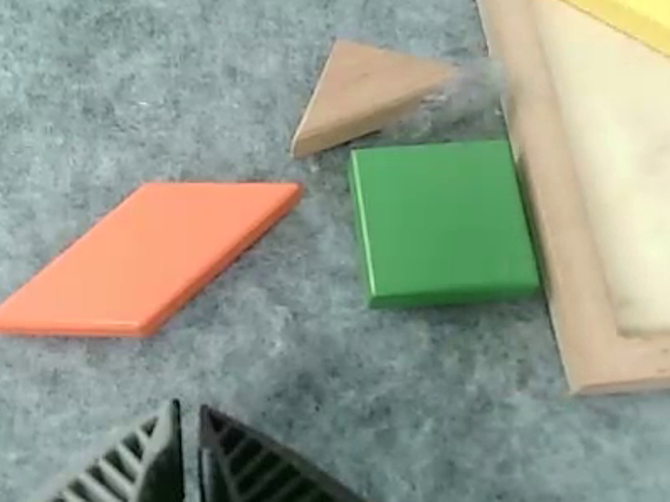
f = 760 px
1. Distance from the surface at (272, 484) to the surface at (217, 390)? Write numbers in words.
Five centimetres
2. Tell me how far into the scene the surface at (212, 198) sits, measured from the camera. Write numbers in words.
Sixteen centimetres
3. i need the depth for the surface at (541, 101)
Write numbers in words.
Eighteen centimetres
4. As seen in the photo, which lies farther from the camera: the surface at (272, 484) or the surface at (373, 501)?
The surface at (373, 501)
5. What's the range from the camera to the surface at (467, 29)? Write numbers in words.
Nineteen centimetres
